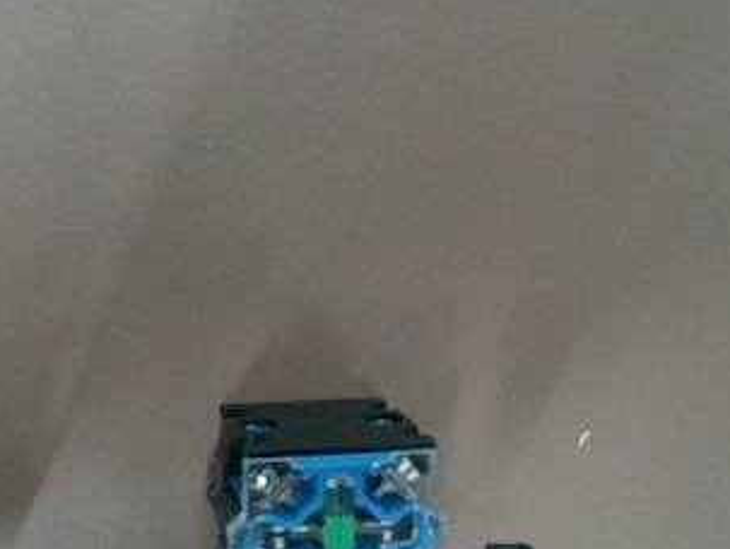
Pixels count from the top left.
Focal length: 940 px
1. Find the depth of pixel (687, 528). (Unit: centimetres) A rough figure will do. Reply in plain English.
It's about 21 cm away.
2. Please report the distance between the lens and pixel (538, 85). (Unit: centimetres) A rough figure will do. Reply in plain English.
Roughly 18 cm.
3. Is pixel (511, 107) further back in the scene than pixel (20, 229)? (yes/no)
Yes
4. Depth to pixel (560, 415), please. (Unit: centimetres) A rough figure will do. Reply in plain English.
Maybe 19 cm.
